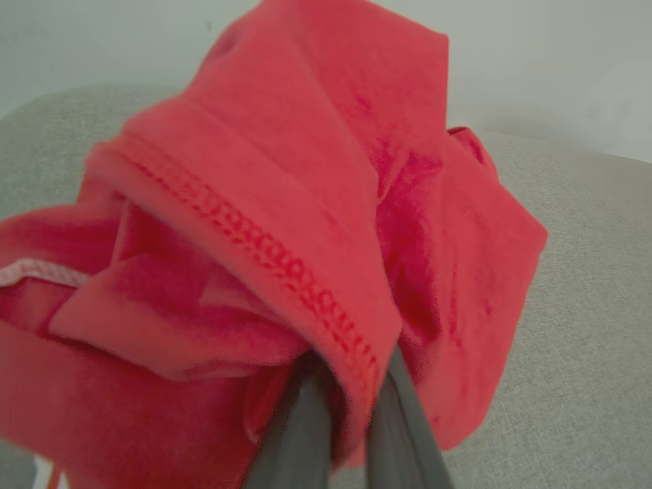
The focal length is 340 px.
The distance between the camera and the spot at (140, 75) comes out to 16.4 inches.
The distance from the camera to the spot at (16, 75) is 15.5 inches.
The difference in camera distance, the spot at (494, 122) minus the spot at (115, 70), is 4.8 inches.
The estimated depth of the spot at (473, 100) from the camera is 19.5 inches.
